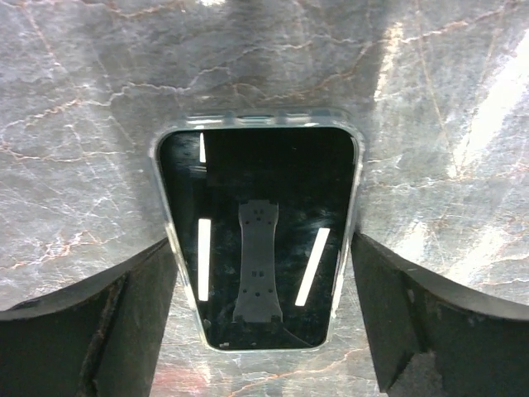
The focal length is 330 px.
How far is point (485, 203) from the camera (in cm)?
13.7
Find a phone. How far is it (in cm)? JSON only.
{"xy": [258, 185], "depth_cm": 12.5}
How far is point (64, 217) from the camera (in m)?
0.14
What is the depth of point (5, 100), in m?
0.11
